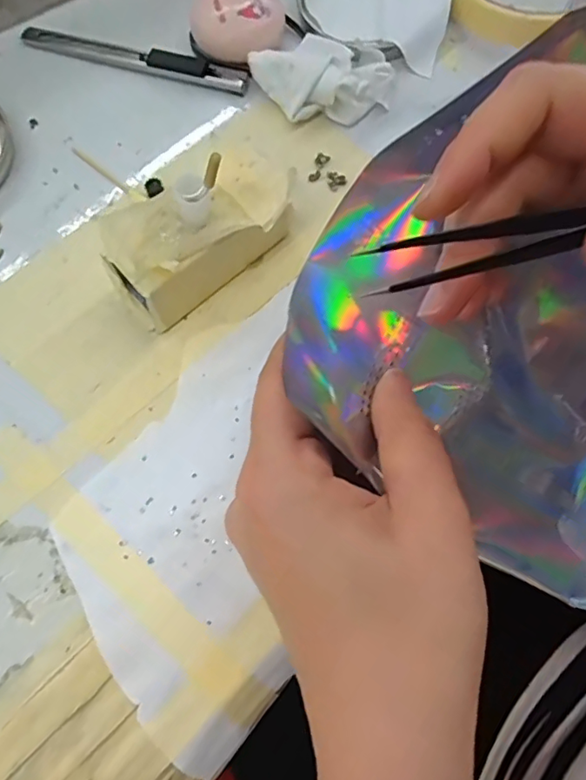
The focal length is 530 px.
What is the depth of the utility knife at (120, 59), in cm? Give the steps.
Edges: (22, 31), (248, 82)
Real size parallel to the image plane: about 12.4 cm
Size in pixels = sqrt((248 - 22)^2 + (82 - 31)^2) = 232 px
Distance = focal length * real size / size in pixels = 530 * 12.4 / 232 = 28.3 cm
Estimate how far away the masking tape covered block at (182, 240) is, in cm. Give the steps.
Edges: (123, 293), (281, 171)
Real size parallel to the image plane: about 8.5 cm
Size in pixels = sqrt((281 - 123)^2 + (293 - 171)^2) = 200 px
Distance = focal length * real size / size in pixels = 530 * 8.5 / 200 = 22.5 cm
